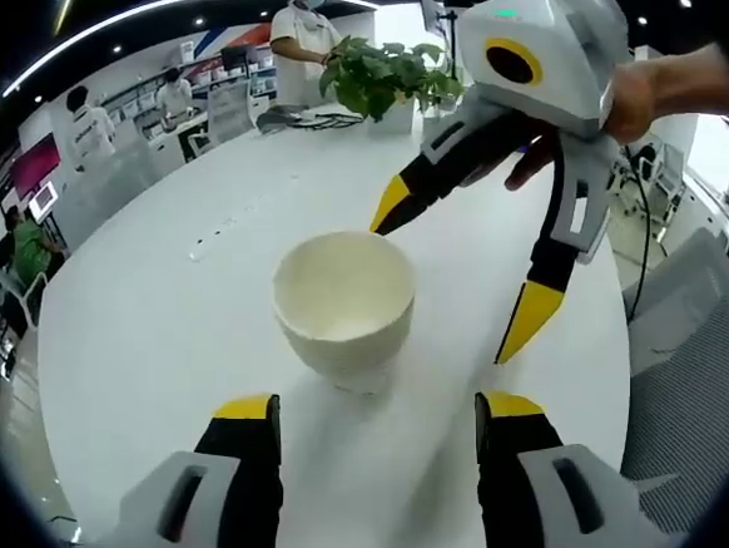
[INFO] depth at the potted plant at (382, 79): 21.0 in
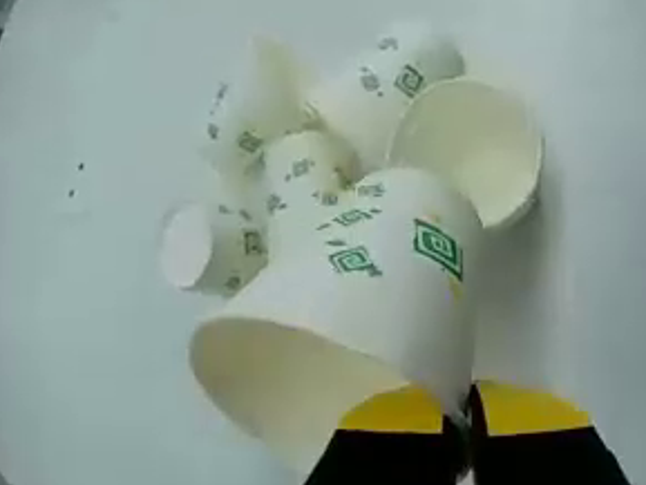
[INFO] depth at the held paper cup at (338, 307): 3.6 in
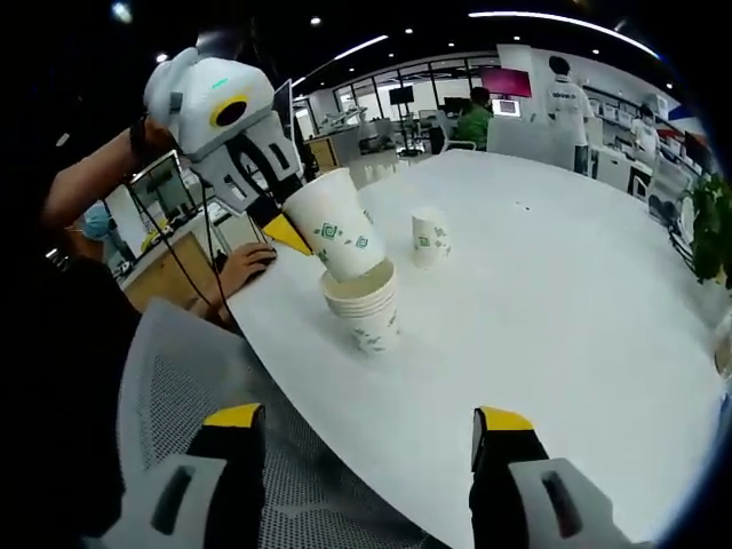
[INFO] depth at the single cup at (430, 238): 13.2 in
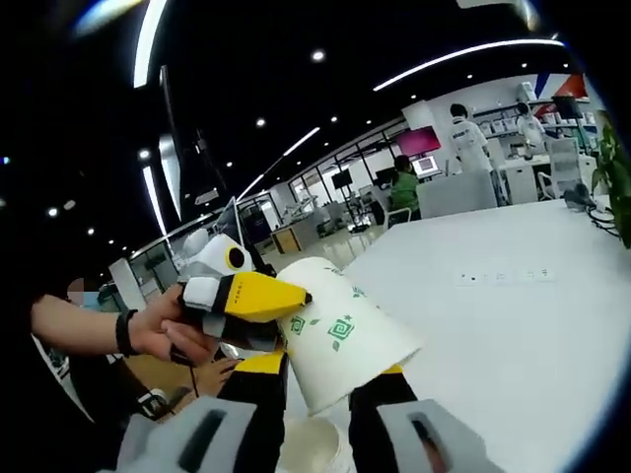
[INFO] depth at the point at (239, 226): 20.2 in
